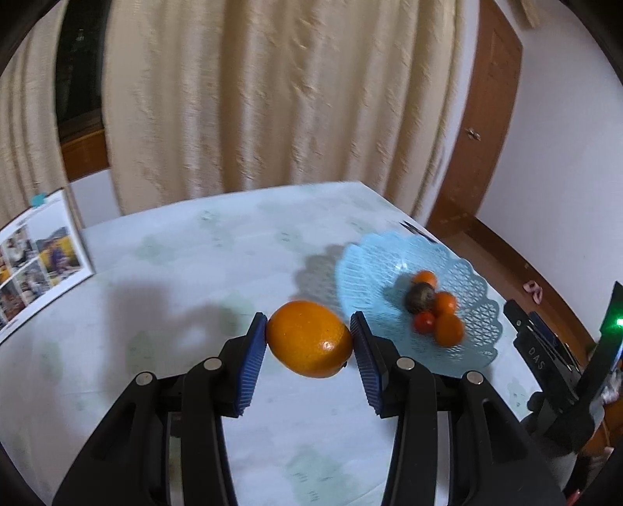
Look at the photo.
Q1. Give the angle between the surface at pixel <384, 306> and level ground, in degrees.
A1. approx. 2 degrees

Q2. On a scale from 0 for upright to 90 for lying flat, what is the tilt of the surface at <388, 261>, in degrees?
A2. approx. 41 degrees

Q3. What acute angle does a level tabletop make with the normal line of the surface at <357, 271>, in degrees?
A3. approx. 37 degrees

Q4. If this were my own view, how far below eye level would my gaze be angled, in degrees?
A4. approx. 40 degrees

